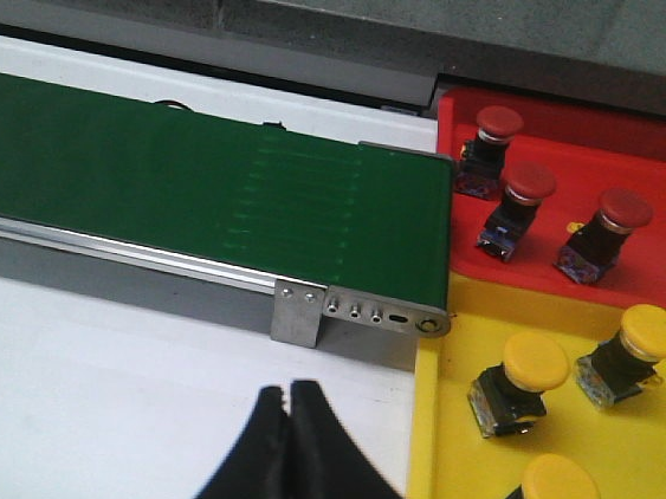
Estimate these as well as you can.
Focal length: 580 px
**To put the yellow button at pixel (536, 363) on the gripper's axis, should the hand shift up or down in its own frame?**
down

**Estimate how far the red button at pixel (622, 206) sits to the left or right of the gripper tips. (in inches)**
9.3 inches right

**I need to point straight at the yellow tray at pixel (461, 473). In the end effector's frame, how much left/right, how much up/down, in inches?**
4.2 inches right and 7.0 inches down

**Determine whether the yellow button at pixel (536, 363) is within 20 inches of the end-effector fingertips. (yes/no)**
yes

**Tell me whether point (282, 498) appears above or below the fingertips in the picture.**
below

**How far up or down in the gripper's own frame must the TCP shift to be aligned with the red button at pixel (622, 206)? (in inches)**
1.3 inches down

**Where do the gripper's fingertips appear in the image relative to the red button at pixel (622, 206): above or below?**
below

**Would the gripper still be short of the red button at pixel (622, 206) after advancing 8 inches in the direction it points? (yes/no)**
yes

